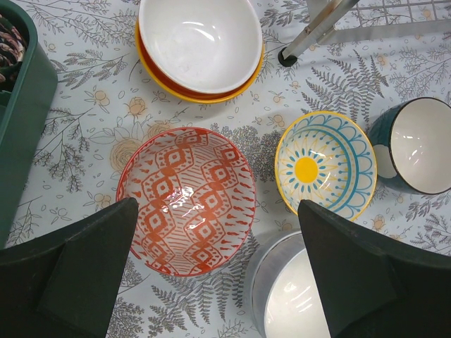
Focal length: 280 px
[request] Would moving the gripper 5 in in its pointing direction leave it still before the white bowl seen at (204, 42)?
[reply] yes
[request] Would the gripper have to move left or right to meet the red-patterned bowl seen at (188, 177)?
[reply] left
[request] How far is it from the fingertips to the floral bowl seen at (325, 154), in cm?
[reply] 22.7 cm
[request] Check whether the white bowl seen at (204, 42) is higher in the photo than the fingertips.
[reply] yes
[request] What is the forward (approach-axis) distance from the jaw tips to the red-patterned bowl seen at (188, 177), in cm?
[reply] 8.1 cm
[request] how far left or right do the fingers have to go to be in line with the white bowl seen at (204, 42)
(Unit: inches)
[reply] left by 0.6 in
